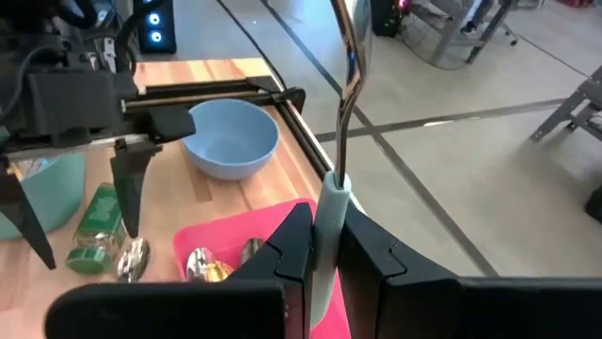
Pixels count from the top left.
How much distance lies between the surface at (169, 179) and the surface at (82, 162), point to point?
Around 11.5 centimetres.

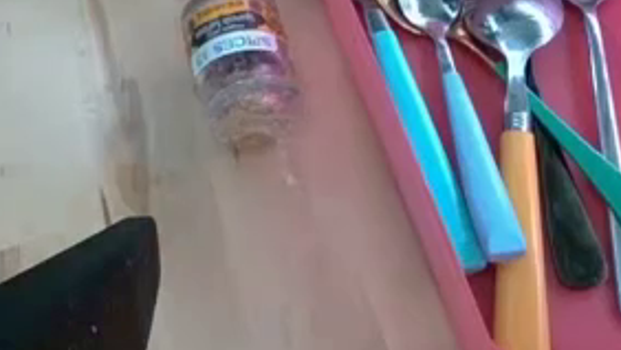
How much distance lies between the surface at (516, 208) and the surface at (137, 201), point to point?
Around 14.6 centimetres.

